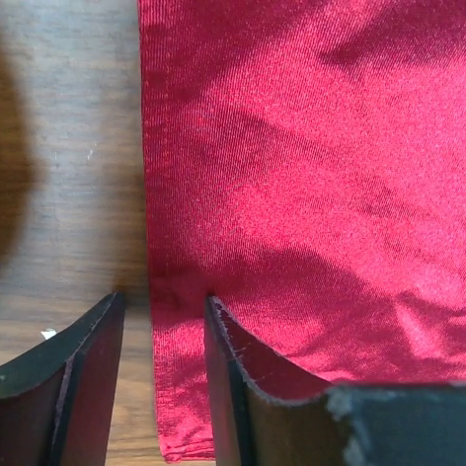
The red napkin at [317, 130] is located 8.2 centimetres from the end effector's fingertips.
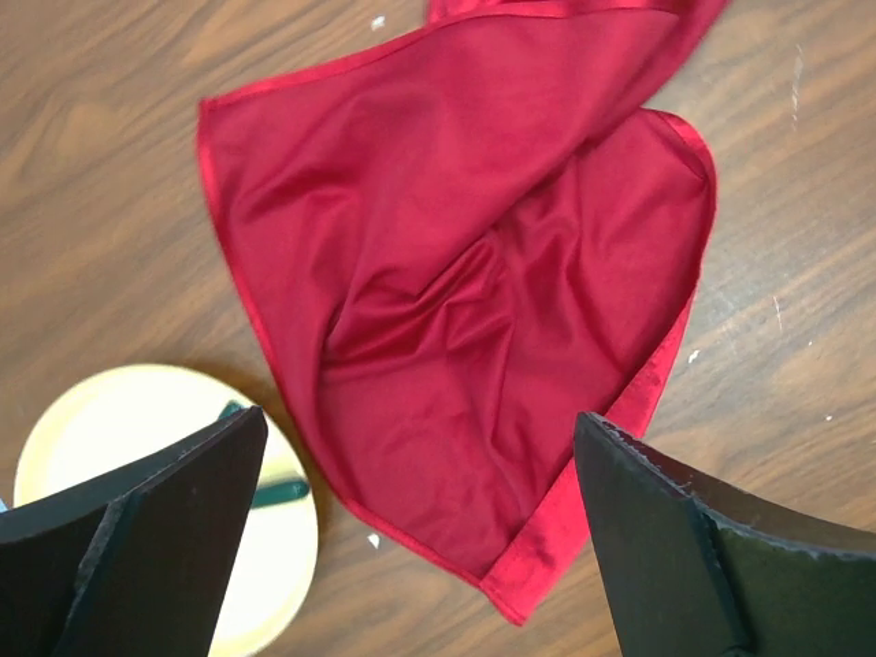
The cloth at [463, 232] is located 16.1 centimetres from the end effector's fingertips.
